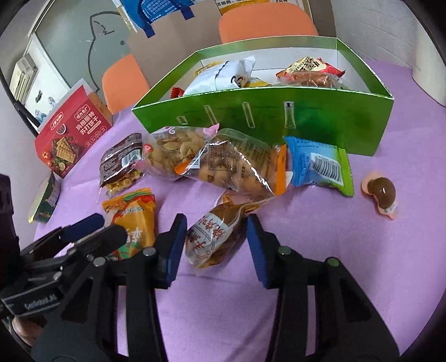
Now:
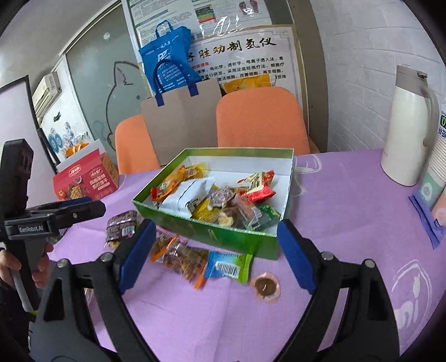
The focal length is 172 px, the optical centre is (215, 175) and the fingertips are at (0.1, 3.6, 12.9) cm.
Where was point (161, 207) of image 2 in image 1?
[186, 94]
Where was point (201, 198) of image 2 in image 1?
[246, 79]
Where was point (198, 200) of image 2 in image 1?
[243, 80]
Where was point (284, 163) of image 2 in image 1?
[330, 54]
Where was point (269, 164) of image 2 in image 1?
[311, 54]
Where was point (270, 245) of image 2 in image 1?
[380, 121]
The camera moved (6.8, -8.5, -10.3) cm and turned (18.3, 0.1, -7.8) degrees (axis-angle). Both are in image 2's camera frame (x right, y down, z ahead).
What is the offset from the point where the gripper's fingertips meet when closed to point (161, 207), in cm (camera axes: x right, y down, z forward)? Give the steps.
In image 1: (186, 94)
Lens distortion: too large to triangulate
Estimated depth ~ 29.4 cm
Right of the camera ~ -9.7 cm
Down from the camera ~ 5.8 cm
Offset = (right, down, depth) - fingertips = (-9.7, 5.8, 29.4) - (0.1, 3.6, 12.9) = (-9.8, 2.2, 16.5) cm
Between the fingers? no
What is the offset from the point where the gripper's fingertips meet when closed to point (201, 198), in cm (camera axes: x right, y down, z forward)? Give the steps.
In image 1: (246, 79)
Lens distortion: too large to triangulate
Estimated depth ~ 29.8 cm
Right of the camera ~ -2.3 cm
Down from the camera ~ 4.1 cm
Offset = (right, down, depth) - fingertips = (-2.3, 4.1, 29.8) - (0.1, 3.6, 12.9) = (-2.4, 0.5, 16.9) cm
Between the fingers? no
